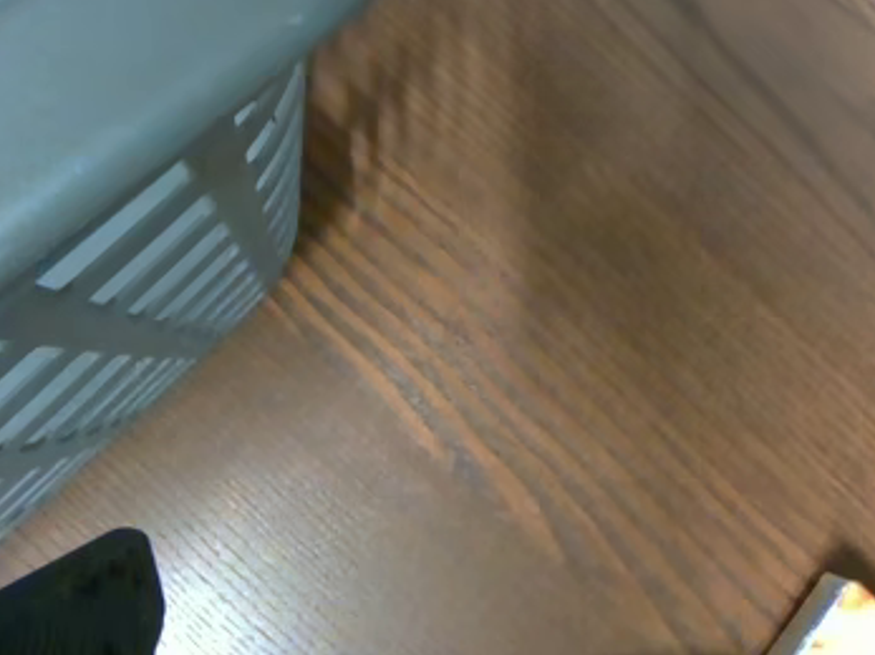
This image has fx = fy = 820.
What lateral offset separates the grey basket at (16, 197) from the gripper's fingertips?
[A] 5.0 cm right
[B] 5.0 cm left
[B] 5.0 cm left

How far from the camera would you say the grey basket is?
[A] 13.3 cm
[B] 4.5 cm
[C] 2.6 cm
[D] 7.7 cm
[D] 7.7 cm

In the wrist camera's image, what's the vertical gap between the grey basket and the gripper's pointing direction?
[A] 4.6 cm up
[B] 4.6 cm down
[A] 4.6 cm up

